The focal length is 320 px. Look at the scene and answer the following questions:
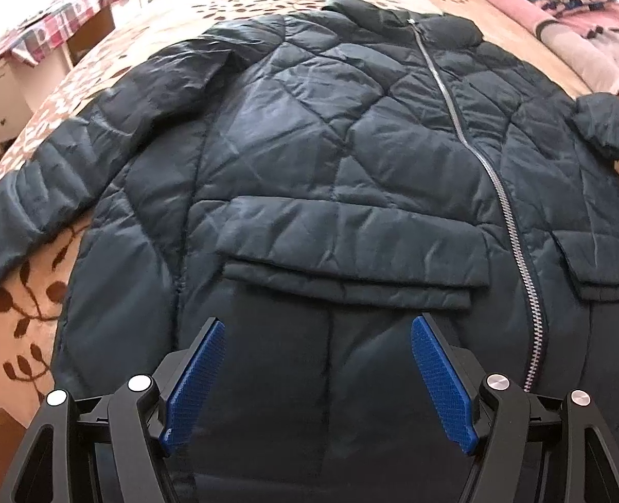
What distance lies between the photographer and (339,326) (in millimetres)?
133

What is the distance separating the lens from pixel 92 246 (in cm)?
14.2

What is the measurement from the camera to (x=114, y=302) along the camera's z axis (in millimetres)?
129

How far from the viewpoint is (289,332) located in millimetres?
131

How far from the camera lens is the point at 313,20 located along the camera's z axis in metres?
0.303

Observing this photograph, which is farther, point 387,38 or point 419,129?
point 387,38

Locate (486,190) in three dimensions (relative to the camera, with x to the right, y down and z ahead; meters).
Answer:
(0.111, -0.038, 0.172)

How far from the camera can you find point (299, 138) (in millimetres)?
180

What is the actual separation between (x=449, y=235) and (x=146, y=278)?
0.154 metres

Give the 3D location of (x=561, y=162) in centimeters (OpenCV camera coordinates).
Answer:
(23.2, -8.1, 21.1)

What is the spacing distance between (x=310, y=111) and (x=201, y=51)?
0.120 m

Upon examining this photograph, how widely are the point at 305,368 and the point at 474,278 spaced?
90 millimetres

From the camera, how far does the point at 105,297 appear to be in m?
0.129

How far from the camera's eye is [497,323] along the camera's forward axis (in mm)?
133

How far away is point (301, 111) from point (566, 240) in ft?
0.652

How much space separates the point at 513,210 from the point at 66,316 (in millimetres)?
265

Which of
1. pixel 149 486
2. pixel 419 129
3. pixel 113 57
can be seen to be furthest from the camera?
pixel 113 57

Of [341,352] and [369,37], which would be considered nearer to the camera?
[341,352]

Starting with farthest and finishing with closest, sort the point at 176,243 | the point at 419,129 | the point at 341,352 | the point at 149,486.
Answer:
the point at 419,129
the point at 176,243
the point at 341,352
the point at 149,486

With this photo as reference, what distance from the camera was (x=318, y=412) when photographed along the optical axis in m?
0.121

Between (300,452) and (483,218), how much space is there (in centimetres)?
15.7

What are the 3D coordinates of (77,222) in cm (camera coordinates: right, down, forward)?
(-17.1, -2.0, 18.3)

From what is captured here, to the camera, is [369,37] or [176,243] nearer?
[176,243]
